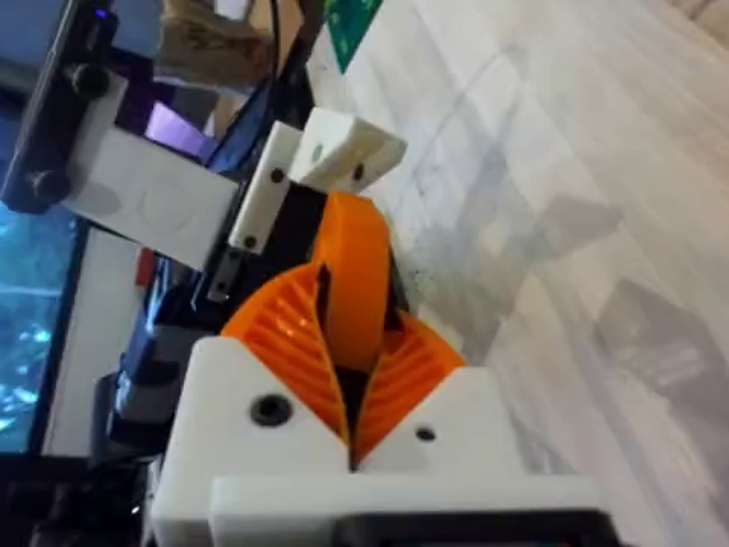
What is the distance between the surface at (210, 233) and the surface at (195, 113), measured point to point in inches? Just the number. 70.7
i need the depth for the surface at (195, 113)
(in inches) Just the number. 76.9
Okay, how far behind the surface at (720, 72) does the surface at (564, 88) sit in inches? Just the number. 3.7
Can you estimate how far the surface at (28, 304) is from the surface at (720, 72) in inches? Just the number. 113.8
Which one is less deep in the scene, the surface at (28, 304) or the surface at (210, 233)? surface at (210, 233)
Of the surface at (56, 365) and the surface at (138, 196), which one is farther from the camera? surface at (56, 365)
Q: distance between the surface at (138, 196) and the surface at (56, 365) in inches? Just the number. 96.5
